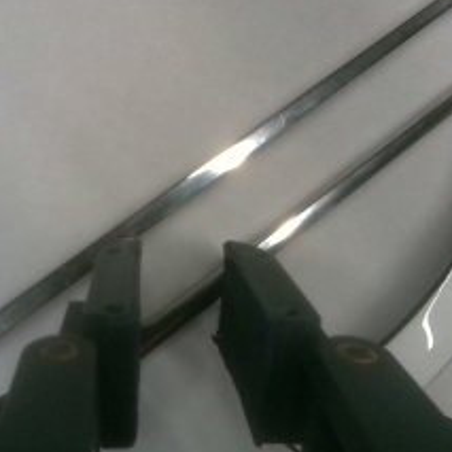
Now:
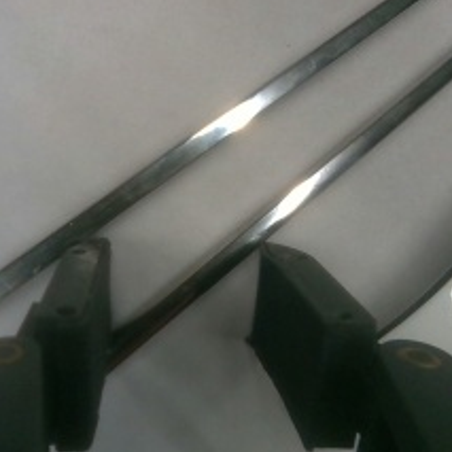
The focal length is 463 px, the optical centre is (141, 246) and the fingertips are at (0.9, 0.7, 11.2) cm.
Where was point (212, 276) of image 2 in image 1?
[203, 300]
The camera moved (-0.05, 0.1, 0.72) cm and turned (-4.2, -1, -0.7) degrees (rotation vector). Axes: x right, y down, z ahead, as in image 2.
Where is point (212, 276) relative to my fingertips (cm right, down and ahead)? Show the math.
Same point in image 1: (203, 300)
Lens distortion: small
Corrected for the turn = (203, 300) rotated by (4.2, 1, 0.7) degrees = (210, 267)
Disparity in y = 267 - 276 = -9 px, too small to triangulate
Depth ≈ 10.8 cm
Right of the camera = (x - centre x) · depth / focal length = (212 - 141) · 10.8 / 463 = 1.7 cm
Down from the camera = (y - centre y) · depth / focal length = (276 - 246) · 10.8 / 463 = 0.7 cm
Offset = (right, down, depth) - fingertips = (1.7, 0.7, 10.8) - (0.9, 0.7, 11.2) = (0.8, 0.0, -0.4) cm
Between the fingers? yes
